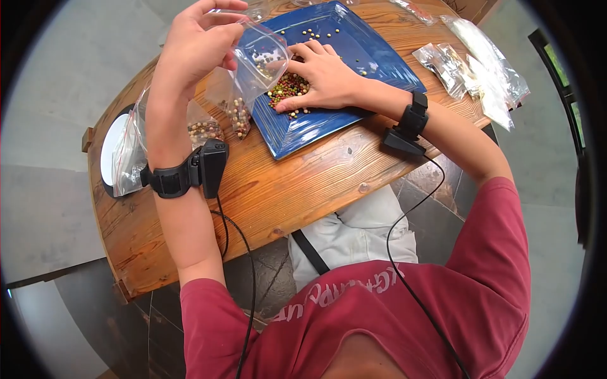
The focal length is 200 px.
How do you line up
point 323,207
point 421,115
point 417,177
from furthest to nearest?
point 417,177
point 323,207
point 421,115

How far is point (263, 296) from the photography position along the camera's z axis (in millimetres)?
1102

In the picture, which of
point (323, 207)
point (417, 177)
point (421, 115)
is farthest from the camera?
point (417, 177)

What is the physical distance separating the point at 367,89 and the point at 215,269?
35.2 centimetres

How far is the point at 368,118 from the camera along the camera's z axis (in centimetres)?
29.4

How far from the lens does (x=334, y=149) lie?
11.89 inches

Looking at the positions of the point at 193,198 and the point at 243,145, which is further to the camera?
the point at 243,145

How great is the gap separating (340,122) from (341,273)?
0.262 m

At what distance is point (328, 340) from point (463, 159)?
0.978 feet

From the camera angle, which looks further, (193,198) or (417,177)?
(417,177)

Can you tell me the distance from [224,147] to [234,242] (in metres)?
0.188

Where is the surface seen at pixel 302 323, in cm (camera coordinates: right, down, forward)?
(1.2, 15.7, 21.1)

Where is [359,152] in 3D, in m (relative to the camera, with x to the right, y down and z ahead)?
(0.108, -0.076, 0.298)

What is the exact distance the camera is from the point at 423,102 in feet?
0.642

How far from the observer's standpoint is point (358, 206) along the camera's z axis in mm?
406

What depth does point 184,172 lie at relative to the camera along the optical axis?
18.0 cm

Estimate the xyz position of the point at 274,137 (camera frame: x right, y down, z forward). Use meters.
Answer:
(-0.029, -0.096, 0.289)

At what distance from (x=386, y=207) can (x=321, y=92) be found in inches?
10.90

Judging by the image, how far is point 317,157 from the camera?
30.6 centimetres

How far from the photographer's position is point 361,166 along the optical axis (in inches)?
11.76

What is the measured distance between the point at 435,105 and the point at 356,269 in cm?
30.5

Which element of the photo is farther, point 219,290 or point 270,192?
point 270,192

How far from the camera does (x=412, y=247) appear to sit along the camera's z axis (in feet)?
1.305
